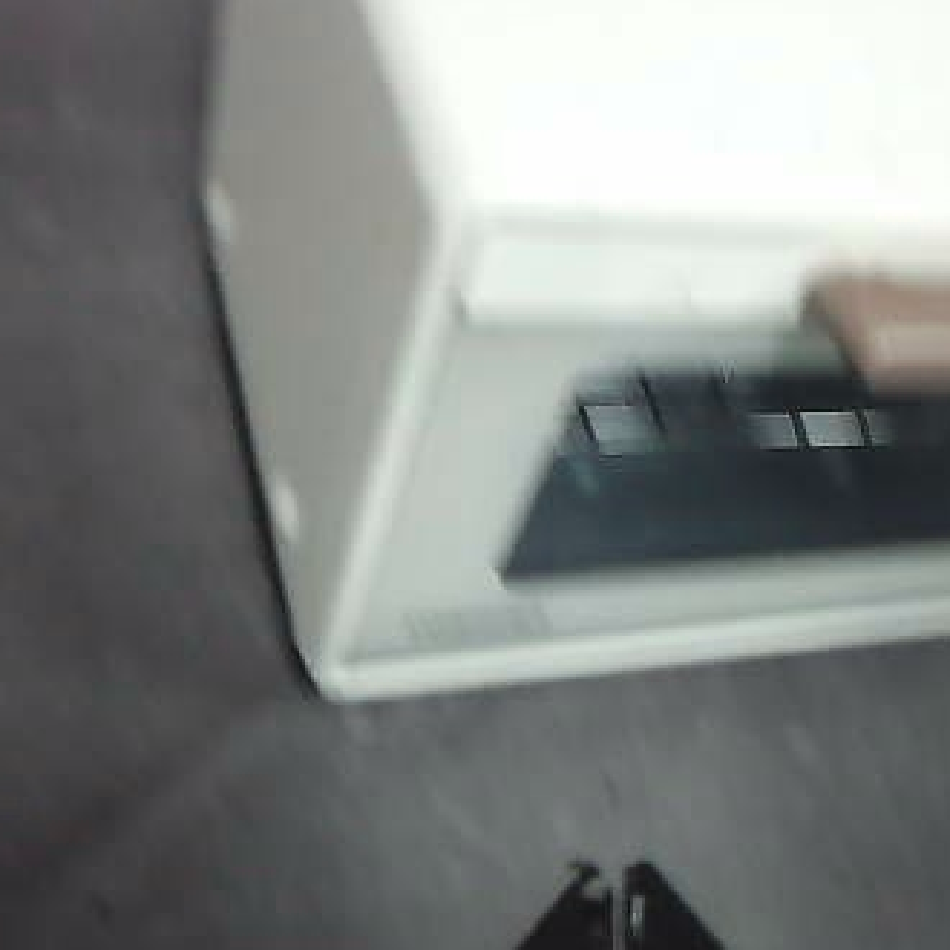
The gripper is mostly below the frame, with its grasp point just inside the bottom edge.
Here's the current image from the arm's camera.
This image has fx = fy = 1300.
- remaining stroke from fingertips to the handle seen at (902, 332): 15.3 cm
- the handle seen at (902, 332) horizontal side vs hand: right
